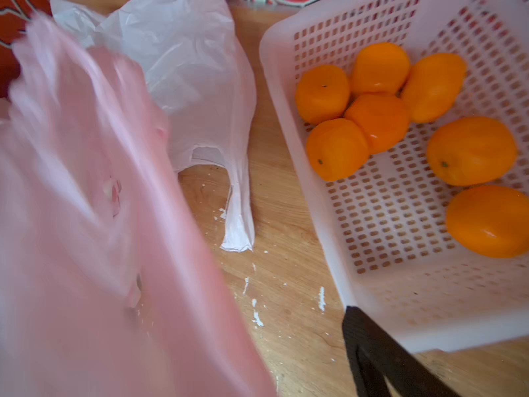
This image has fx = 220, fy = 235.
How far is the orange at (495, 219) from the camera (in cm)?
22.3
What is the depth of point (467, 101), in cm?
28.4
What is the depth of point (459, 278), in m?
0.236
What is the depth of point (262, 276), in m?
0.316
